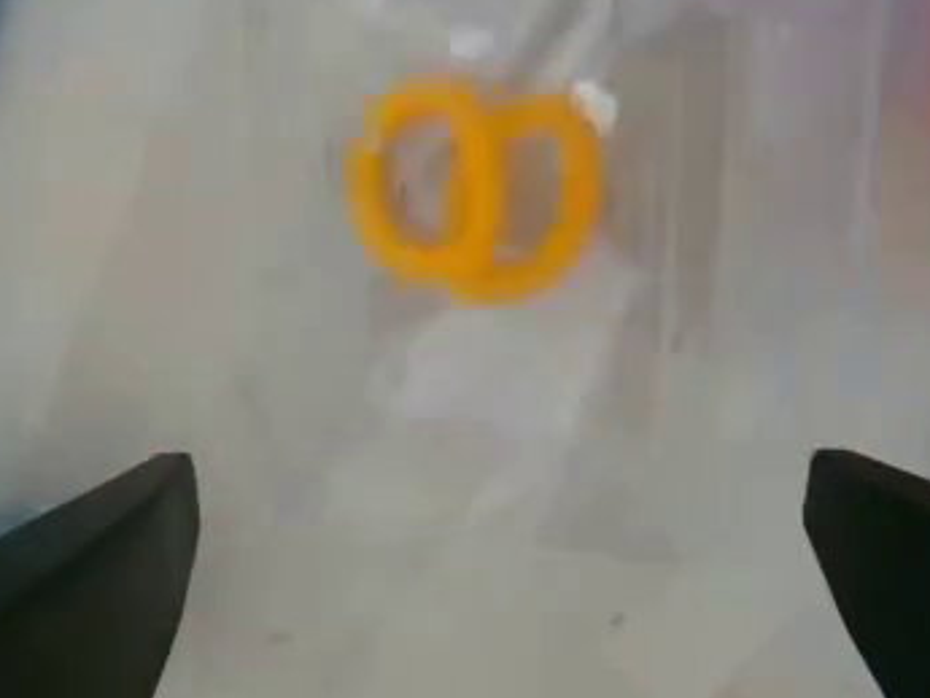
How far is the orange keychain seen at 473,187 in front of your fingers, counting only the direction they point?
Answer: approx. 0.140 meters
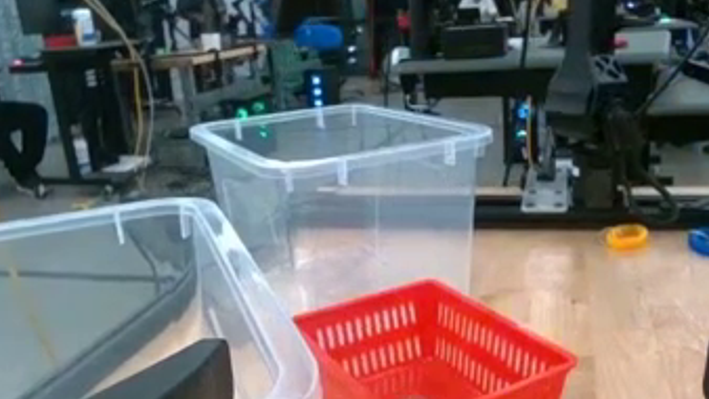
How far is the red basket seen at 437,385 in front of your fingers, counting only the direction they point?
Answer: approx. 0.286 meters
